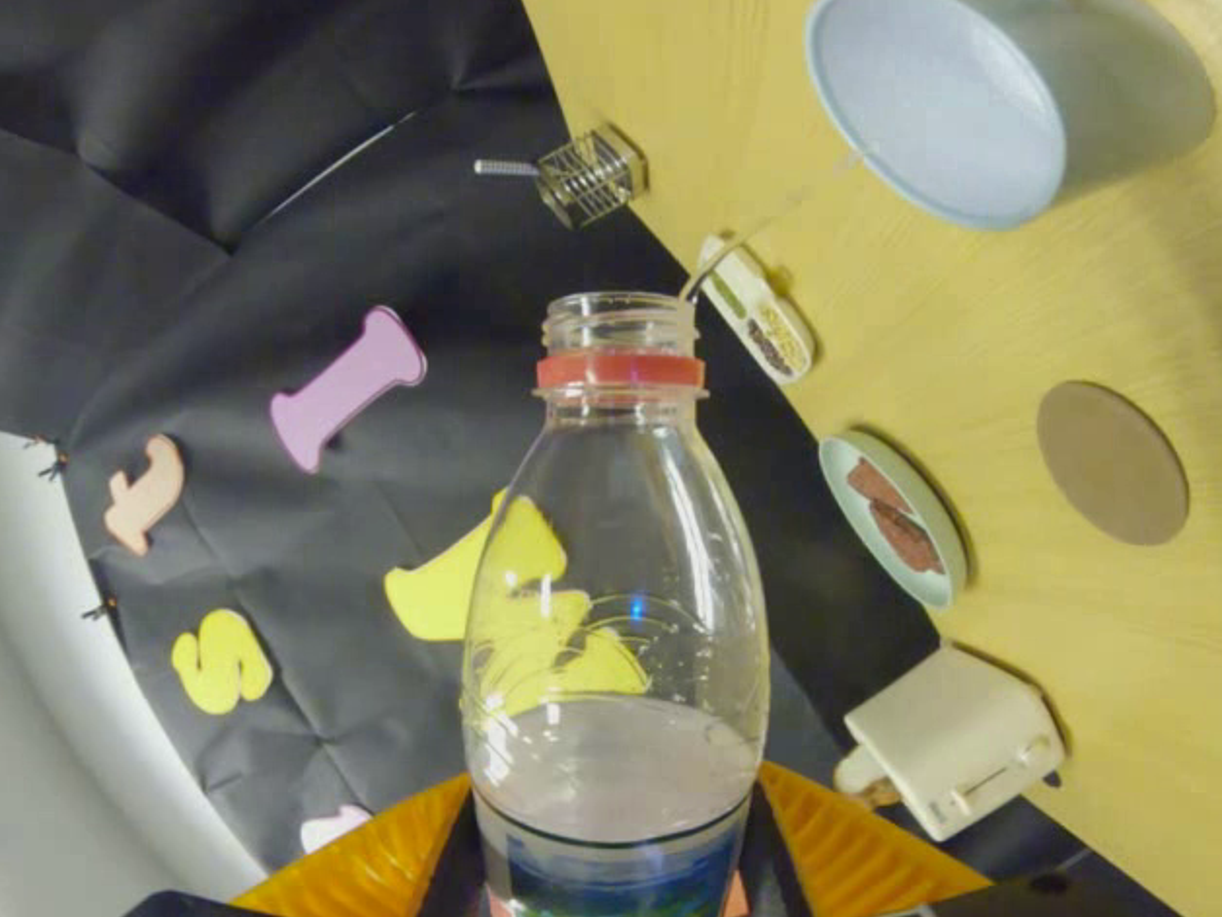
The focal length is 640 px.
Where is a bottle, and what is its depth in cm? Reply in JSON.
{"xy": [613, 635], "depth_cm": 10.0}
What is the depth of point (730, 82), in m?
0.336
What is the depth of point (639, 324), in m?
0.104
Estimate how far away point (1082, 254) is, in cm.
16.8
